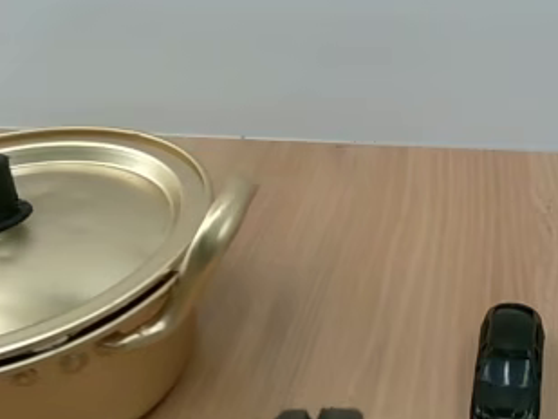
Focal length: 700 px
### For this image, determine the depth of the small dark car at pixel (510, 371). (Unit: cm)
around 26.7 cm

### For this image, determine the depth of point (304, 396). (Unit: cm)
around 29.6 cm

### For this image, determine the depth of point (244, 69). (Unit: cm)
around 49.6 cm

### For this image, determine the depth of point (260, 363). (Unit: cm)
around 31.7 cm

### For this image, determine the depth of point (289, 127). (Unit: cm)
around 50.8 cm

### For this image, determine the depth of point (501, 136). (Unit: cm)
around 46.6 cm

